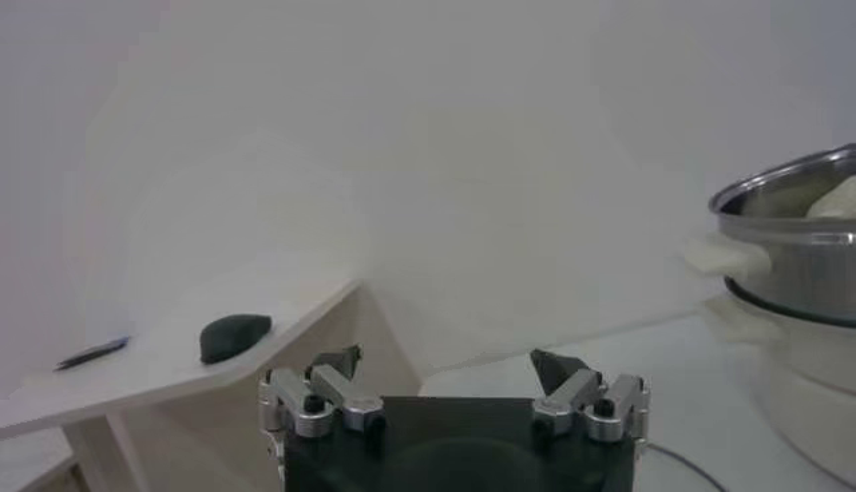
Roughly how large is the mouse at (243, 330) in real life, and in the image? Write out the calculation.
Actual span ≈ 8.5 cm
Edges: (200, 348), (270, 320)
Span in the image = √((270 - 200)² + (348 - 320)²) = 75 px
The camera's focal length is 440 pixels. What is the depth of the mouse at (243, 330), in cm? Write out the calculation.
Distance from the camera = focal length × actual span / span in the image = 440 × 8.5 / 75 = 49.9 cm
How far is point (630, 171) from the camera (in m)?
0.641
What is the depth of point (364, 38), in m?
0.659
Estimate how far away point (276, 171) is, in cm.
74.0
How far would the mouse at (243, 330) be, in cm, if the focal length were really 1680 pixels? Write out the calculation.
Distance from the camera = focal length × actual span / span in the image = 1680 × 8.5 / 75 = 190.4 cm
